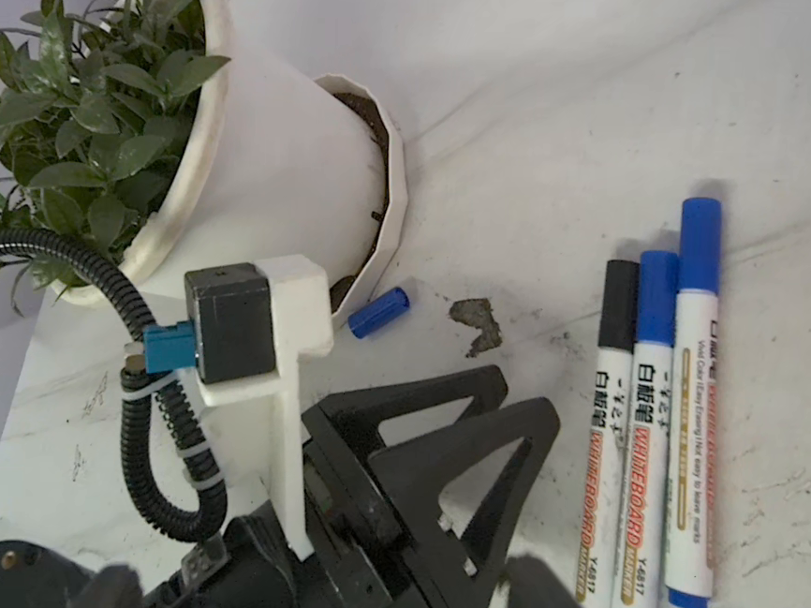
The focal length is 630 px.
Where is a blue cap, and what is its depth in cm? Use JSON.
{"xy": [702, 215], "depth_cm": 24.1}
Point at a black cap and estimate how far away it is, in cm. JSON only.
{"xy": [621, 270], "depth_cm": 25.7}
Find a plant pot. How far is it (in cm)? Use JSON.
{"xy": [278, 188], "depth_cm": 30.3}
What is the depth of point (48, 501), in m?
0.561
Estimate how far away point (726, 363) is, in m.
0.233
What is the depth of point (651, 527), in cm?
23.0
